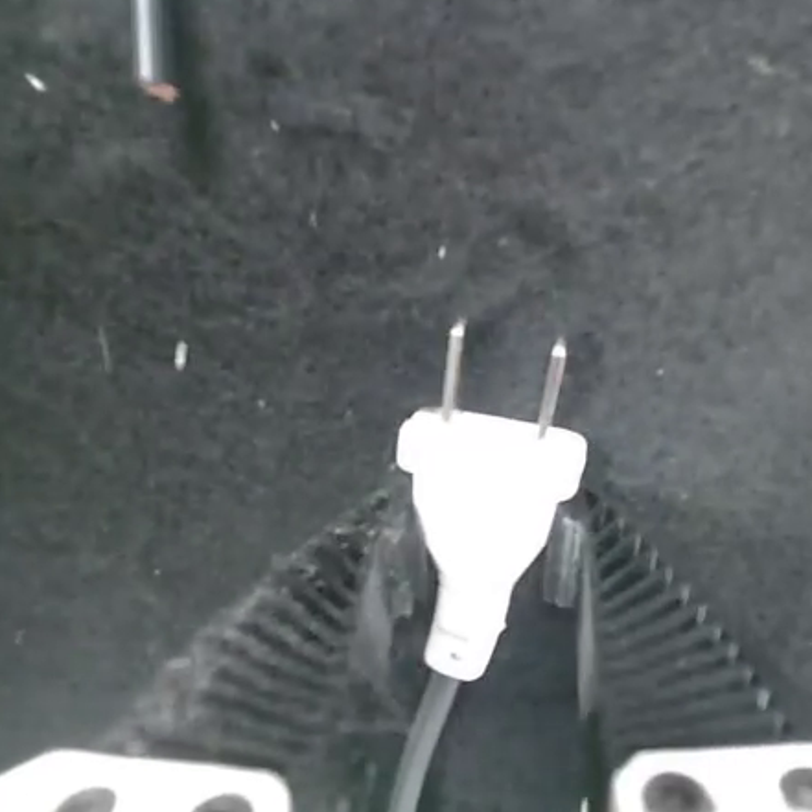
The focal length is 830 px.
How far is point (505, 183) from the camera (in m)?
0.105
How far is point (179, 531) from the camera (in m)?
0.121
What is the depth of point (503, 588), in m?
0.114
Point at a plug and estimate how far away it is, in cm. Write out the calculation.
Pixel: (494, 477)
Opposite edges: (398, 454), (549, 531)
Size in the image = √((549 - 398)² + (531 - 454)²) = 169 px
Physical size ≈ 2.3 cm
Distance = focal length × physical size / size in the image = 830 × 2.3 / 169 = 11.3 cm
